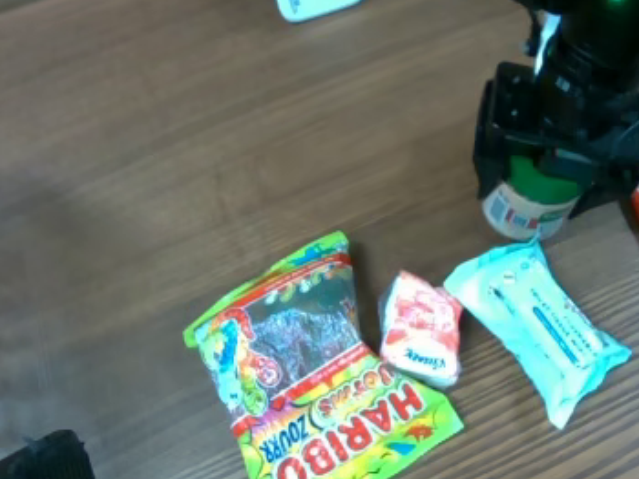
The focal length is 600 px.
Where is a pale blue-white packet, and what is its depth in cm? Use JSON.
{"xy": [502, 284], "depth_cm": 41.1}
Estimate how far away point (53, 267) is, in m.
0.47
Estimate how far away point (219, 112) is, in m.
0.53
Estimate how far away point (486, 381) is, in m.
0.42
